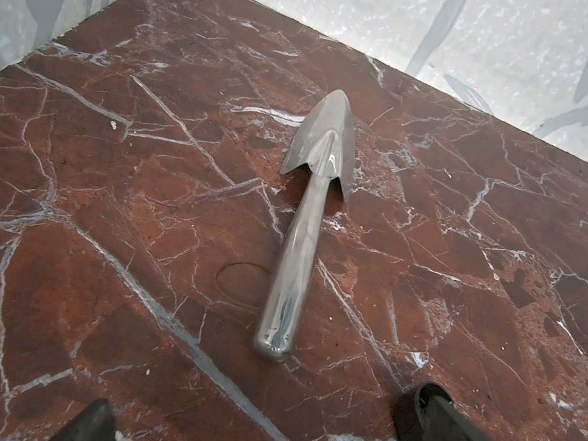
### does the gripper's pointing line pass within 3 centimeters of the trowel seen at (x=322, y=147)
no

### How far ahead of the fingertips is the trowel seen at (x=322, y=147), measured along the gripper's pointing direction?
205 millimeters

